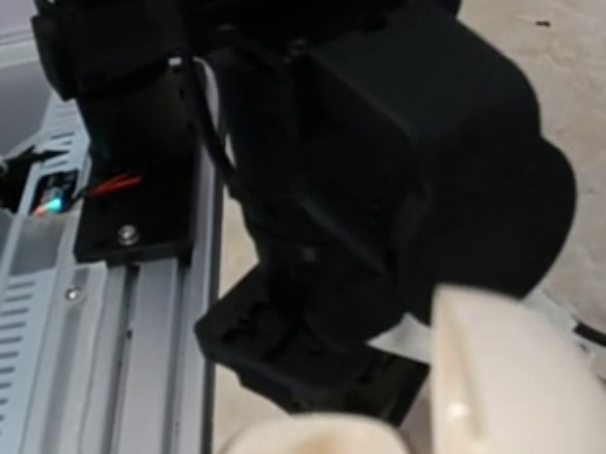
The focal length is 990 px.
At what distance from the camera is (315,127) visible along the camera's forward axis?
0.261 metres

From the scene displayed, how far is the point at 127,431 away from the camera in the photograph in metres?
0.462

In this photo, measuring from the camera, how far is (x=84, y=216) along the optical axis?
22.86 inches

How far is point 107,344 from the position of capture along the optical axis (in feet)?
1.668

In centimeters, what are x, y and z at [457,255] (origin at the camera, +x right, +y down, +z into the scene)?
(3.8, 0.7, 24.2)

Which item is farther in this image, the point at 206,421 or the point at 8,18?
the point at 8,18

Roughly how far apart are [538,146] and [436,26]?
0.041 metres

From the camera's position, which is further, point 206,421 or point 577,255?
point 577,255

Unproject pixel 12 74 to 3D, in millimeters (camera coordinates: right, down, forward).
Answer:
(-230, -120, 760)

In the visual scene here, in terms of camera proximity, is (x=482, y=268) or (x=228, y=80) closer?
(x=482, y=268)

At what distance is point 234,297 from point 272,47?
0.444ft

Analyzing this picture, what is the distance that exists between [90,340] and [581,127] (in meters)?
0.309

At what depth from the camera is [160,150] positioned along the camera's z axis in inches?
23.57

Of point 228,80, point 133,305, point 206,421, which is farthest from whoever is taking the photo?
point 133,305

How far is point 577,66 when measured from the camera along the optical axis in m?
0.626

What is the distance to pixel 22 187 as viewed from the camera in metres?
0.637

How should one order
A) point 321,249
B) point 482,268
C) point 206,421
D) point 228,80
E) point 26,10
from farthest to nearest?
point 26,10 > point 206,421 > point 321,249 > point 228,80 > point 482,268

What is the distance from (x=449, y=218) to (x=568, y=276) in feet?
0.899

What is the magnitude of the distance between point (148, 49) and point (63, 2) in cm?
5.9

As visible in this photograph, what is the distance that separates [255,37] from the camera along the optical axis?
259 millimetres

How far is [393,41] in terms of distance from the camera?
24.5 cm

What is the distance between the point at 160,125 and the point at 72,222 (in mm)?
80

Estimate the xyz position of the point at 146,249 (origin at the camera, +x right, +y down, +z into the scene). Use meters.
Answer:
(-0.087, 0.013, 0.549)
